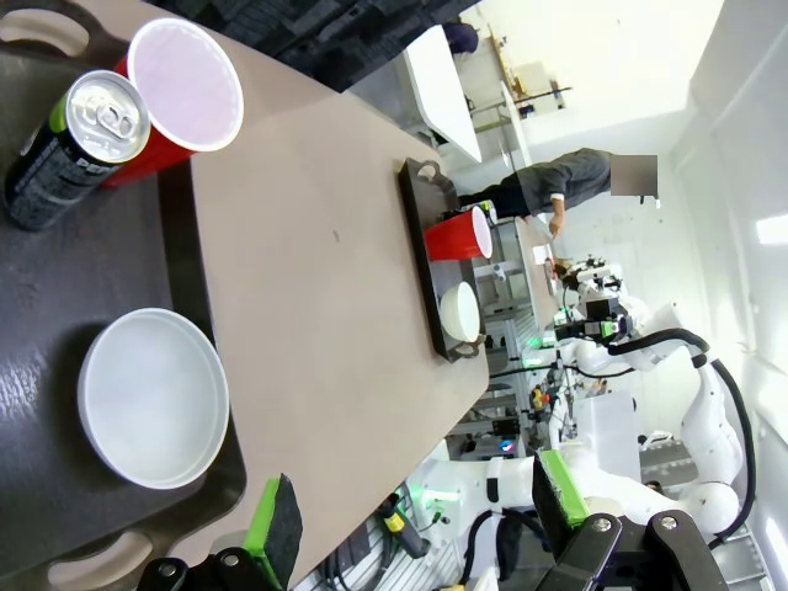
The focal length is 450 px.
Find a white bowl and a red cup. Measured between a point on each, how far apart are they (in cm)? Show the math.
White bowl: pixel (154, 397), depth ~ 29.5 cm
Red cup: pixel (458, 239), depth ~ 81.5 cm
Difference across the image ~ 36.0 cm
Depth difference = 81.5 - 29.5 = 52.0 cm
Total distance = sqrt(difference across the image**2 + depth difference**2) = sqrt(36.0**2 + 52.0**2) = 63.2 cm
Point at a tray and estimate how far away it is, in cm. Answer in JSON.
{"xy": [121, 253], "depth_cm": 29.8}
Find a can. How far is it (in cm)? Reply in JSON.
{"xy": [96, 128], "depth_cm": 18.5}
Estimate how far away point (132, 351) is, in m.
0.286
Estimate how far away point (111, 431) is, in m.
0.254
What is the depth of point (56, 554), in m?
0.197
